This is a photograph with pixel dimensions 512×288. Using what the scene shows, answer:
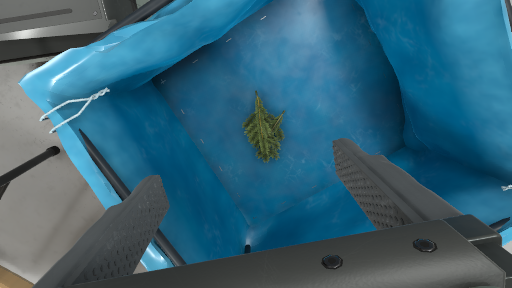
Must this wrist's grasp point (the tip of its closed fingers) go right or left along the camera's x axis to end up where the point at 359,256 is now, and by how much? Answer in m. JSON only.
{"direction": "right", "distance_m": 0.028}

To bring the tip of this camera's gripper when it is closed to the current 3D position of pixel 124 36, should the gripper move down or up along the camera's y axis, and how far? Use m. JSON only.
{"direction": "up", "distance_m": 0.128}

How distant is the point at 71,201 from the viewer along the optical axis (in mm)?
1113

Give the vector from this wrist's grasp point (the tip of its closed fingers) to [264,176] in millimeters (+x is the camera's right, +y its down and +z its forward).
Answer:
(23, 50, 427)

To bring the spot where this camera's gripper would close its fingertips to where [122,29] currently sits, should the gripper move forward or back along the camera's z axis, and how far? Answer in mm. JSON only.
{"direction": "forward", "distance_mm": 100}

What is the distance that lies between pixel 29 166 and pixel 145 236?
101.8cm

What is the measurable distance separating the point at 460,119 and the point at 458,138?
4.2 cm

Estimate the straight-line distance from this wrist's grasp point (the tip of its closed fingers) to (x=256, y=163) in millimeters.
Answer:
419

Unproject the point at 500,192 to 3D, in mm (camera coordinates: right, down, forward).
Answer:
(327, 65, 383)

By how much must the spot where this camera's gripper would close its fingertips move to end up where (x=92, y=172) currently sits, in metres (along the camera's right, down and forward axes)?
(-0.179, 0.012, 0.137)

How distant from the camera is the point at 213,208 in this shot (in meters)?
0.565

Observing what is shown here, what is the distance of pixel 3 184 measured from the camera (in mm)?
824

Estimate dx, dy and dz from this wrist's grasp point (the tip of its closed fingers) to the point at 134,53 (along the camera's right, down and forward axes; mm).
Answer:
(-127, -118, 126)

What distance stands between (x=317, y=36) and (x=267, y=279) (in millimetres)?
537

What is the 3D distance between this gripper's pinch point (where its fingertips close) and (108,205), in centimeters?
22.8

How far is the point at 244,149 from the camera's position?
1.950ft

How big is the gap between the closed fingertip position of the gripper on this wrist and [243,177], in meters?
0.431

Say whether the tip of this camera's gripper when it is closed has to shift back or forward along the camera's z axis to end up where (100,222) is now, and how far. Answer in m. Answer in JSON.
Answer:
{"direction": "back", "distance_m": 0.053}

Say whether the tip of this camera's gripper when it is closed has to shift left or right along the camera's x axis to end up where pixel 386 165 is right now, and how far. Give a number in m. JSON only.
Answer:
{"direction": "right", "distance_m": 0.064}

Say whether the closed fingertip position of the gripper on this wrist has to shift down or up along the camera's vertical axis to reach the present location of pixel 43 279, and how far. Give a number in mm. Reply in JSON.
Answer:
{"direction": "down", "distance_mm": 27}
